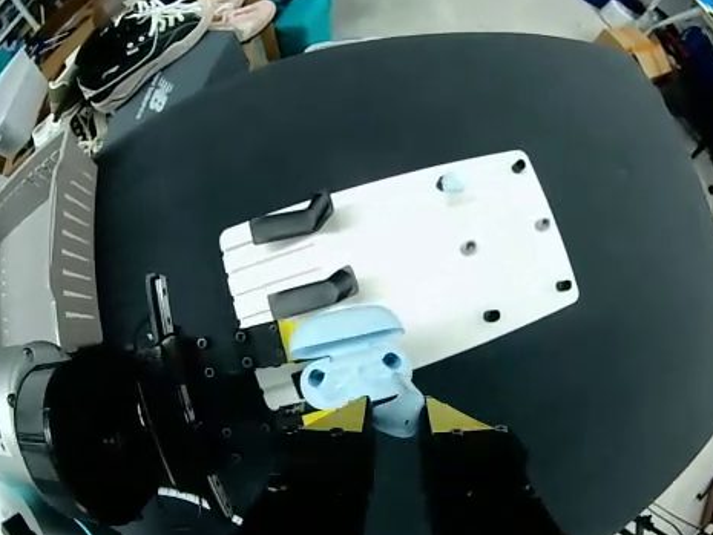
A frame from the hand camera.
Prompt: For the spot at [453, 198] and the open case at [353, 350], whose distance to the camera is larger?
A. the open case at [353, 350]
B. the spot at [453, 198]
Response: B

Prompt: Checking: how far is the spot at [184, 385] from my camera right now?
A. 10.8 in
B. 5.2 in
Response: B

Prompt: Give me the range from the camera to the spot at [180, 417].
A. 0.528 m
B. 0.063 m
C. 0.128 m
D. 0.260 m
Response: C

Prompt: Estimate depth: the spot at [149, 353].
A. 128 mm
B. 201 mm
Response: A

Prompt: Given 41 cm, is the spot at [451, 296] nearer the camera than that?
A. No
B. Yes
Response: B

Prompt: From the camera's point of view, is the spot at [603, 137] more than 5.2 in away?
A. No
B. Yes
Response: B

